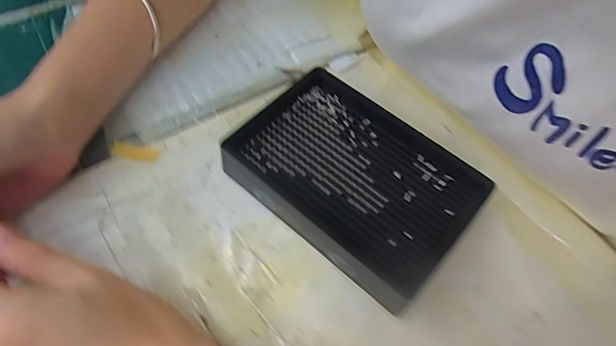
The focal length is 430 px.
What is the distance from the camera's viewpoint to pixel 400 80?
1.050 ft

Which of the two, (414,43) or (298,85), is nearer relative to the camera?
(414,43)

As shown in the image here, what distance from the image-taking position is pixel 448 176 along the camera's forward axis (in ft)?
0.856

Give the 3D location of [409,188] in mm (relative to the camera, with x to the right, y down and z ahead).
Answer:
(61, 9, 257)

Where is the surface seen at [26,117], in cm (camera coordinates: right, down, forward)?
(-14.6, -2.9, 22.4)

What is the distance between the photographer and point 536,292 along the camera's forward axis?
0.248 meters

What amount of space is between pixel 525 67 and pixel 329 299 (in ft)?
0.508

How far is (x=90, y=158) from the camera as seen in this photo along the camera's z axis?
0.276 metres

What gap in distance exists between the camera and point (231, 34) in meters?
0.332

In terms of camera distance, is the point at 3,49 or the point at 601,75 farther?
the point at 3,49

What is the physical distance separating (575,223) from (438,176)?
9.3 cm

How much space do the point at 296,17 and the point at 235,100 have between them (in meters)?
0.094

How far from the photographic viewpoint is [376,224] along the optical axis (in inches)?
9.60

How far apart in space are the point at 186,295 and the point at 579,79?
0.216 meters

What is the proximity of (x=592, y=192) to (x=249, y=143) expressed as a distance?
194 mm

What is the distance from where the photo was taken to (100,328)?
0.549ft

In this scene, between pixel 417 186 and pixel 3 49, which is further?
pixel 3 49

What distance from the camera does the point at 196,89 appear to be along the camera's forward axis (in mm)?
303

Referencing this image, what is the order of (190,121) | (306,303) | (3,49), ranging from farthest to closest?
(3,49) → (190,121) → (306,303)

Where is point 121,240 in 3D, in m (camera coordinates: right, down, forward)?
(-0.107, 0.039, 0.247)

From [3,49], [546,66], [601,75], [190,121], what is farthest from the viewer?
[3,49]

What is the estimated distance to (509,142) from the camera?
0.234 metres

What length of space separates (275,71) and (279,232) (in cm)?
12.4
